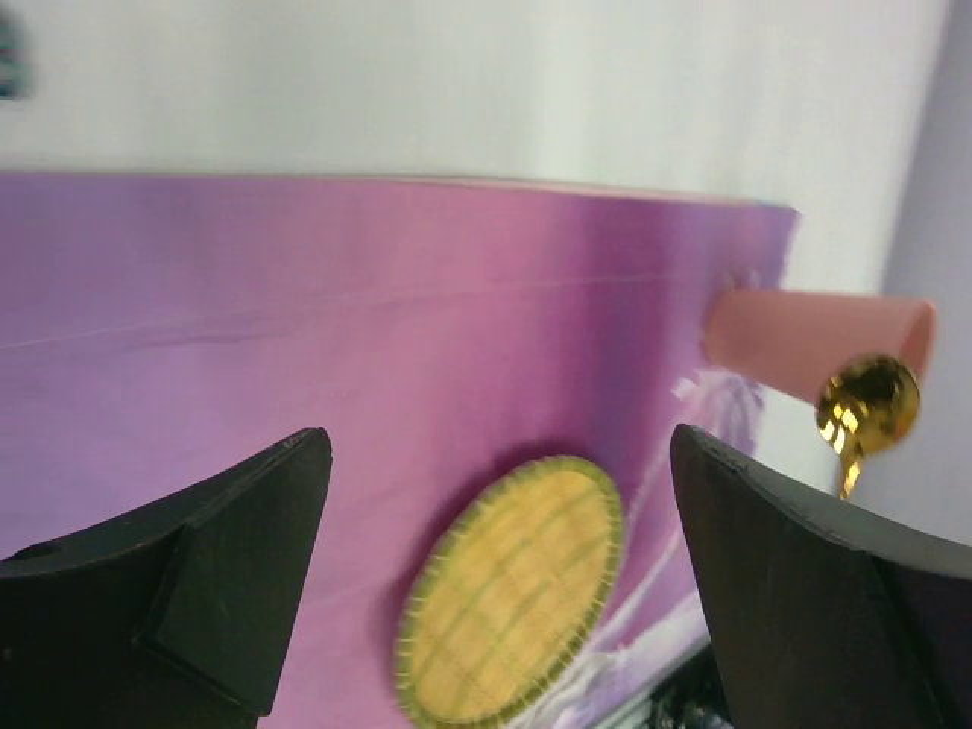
Projected onto the approach axis, the distance from the fingertips to the round yellow woven coaster at (514,590) comes to 46 millimetres.
With the gripper as reference, the round yellow woven coaster at (514,590) sits to the right.
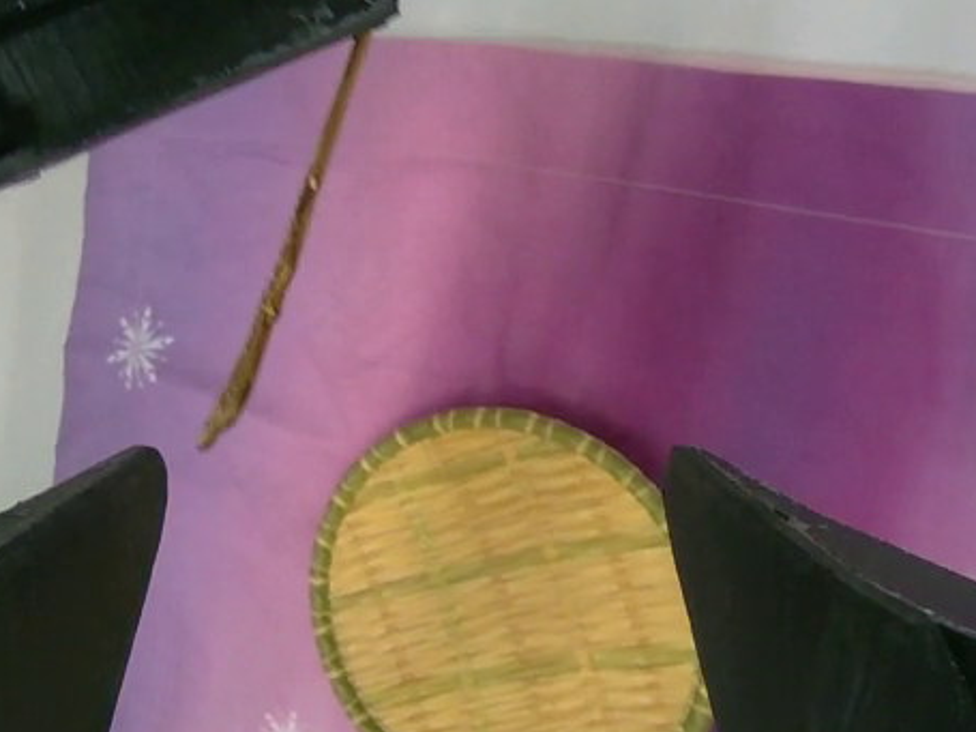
Projected onto the approach axis, the distance from the fingertips to the woven plate at (509,617) comes to 62 millimetres.
With the gripper as reference, the woven plate at (509,617) sits to the right.
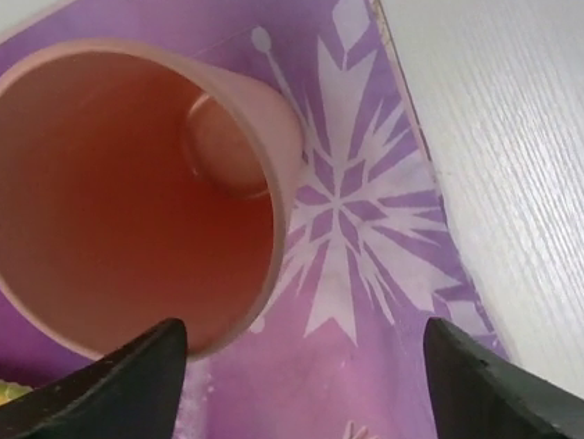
Projected onto the approach axis, the distance from the fingertips to the purple placemat at (332,402) comes to 43 millimetres.
With the gripper as reference, the purple placemat at (332,402) sits to the right.
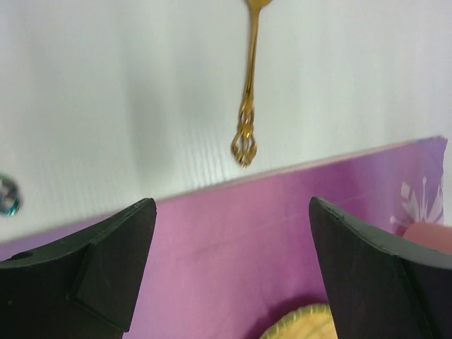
Projected onto the approach axis, the distance from the fingertips to the spoon at (248,92) comes to 131 millimetres.
With the gripper as reference, the spoon at (248,92) sits to the right.
